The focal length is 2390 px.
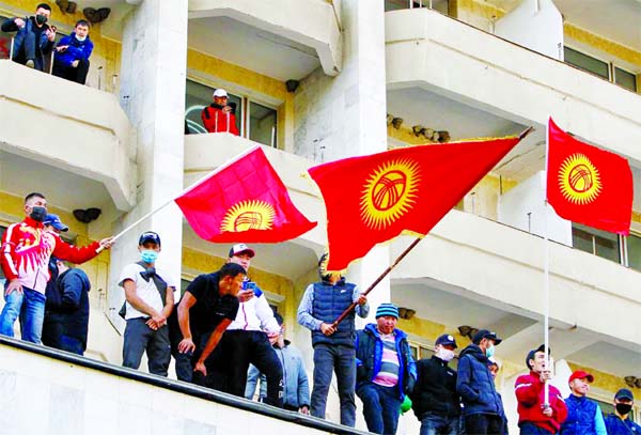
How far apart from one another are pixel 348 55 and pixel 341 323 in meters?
6.65

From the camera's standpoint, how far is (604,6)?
32.2m

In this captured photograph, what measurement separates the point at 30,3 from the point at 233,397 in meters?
7.93

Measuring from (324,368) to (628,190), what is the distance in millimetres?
4827

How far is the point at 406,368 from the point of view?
23.0 meters

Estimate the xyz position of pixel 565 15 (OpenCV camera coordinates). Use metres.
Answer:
(3.31, -2.73, 32.22)

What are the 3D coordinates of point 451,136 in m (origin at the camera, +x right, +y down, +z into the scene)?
(1.68, -1.04, 30.55)

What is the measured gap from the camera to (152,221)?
84.4 ft

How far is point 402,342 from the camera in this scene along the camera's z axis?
23250 millimetres

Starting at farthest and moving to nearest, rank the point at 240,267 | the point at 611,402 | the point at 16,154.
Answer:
1. the point at 611,402
2. the point at 16,154
3. the point at 240,267

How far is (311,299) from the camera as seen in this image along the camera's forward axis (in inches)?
903

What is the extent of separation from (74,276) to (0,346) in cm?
198

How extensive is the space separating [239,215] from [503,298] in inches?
261

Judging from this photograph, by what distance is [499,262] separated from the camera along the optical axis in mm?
28984

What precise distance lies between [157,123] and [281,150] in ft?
8.83

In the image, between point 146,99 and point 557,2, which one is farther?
point 557,2

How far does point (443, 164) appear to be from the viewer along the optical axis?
23031 mm

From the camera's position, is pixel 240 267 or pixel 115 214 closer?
pixel 240 267

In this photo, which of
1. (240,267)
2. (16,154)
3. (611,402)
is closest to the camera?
(240,267)

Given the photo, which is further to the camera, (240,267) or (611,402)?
(611,402)

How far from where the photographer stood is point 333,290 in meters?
23.0

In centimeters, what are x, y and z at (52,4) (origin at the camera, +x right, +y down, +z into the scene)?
(-309, -245, 2752)

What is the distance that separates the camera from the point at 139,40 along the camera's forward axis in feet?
89.1
